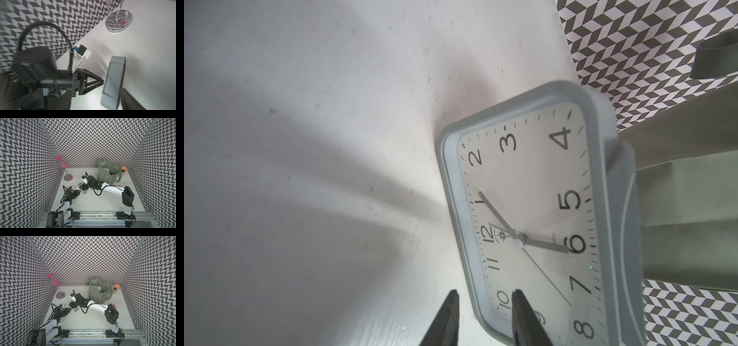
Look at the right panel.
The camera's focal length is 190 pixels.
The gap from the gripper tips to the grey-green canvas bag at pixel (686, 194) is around three hundred forty-seven millimetres.
